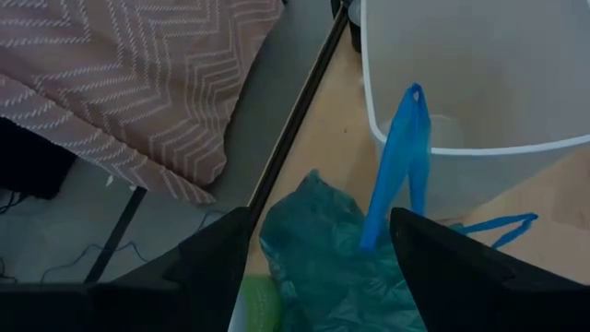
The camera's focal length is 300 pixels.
Of point x=247, y=100 and point x=170, y=56, the one sitting further away is point x=247, y=100.
Measured from the camera, the closer of point x=545, y=274 and point x=239, y=140 is point x=545, y=274.
In this image, the depth of point x=196, y=188 is roughly 1256 millimetres.
From point x=545, y=274 to point x=304, y=235 it is 405 millimetres.
The distance from the camera to point x=304, y=235 is 455 millimetres.
